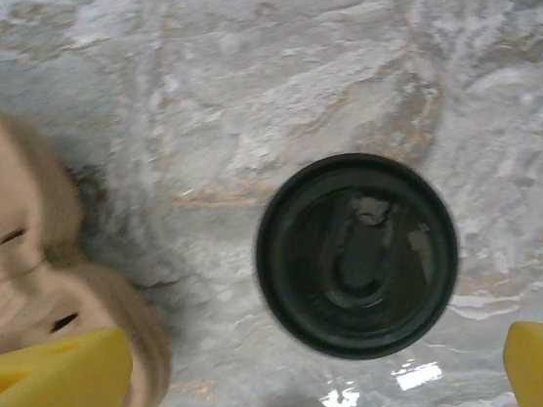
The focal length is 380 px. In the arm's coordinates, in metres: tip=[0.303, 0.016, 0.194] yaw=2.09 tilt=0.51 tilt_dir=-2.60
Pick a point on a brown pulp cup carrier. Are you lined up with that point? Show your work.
Brown pulp cup carrier: pixel (57, 296)
Where the gripper would land: (320, 266)
Offset right in the image ≈ -0.150 m
Offset up in the image ≈ -0.009 m
Image right, in the arm's axes = (cos(yaw), sin(yaw)) = (cos(2.09), sin(2.09)) = (-0.496, 0.868)
Image up, in the arm's axes = (-sin(yaw), cos(yaw)) = (-0.868, -0.496)
Move = offset right × image right + offset up × image up = -0.150 × (-0.496, 0.868) + (-0.009) × (-0.868, -0.496) = (0.082, -0.126) m
New position = tip + move = (0.303, 0.016) + (0.082, -0.126) = (0.385, -0.110) m
Distance to move = √(0.082² + (-0.126)²) = 0.150 m
Lined up (within 0.02 m)? 0.150 ≥ 0.02, so no
